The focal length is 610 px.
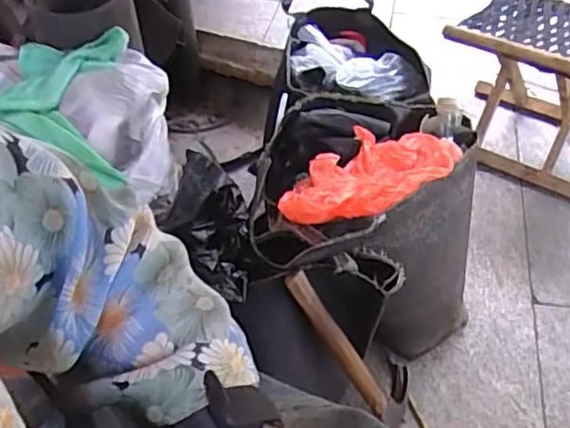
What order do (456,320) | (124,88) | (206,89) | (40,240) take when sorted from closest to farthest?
(40,240) → (124,88) → (456,320) → (206,89)

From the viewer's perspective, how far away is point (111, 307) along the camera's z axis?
0.332 m

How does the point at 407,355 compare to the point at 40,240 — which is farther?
the point at 407,355

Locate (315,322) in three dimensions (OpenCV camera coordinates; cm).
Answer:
(3.6, 12.1, 69.4)

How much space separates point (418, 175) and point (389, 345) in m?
0.237

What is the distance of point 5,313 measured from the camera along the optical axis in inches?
11.87

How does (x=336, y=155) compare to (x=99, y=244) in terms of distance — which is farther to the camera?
(x=336, y=155)

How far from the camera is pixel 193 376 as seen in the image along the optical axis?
31.4cm

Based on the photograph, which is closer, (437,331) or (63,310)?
(63,310)

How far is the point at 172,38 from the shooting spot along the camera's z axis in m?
1.275

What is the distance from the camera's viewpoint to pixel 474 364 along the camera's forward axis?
0.864 metres

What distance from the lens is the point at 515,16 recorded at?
1.143 meters

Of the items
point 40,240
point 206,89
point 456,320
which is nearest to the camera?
point 40,240

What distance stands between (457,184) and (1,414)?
0.654 meters

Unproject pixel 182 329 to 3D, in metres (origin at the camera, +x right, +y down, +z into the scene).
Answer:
(-0.052, 0.059, 0.332)

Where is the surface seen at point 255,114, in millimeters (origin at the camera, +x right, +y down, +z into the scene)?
(-63, -227, 1397)

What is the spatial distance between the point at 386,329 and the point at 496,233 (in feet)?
1.187

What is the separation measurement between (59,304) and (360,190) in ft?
1.461

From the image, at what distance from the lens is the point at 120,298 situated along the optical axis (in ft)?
1.093

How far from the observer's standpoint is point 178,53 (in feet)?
4.600

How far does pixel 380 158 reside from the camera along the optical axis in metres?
0.843

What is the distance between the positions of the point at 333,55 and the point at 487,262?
47.8 cm

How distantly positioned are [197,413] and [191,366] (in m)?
0.022
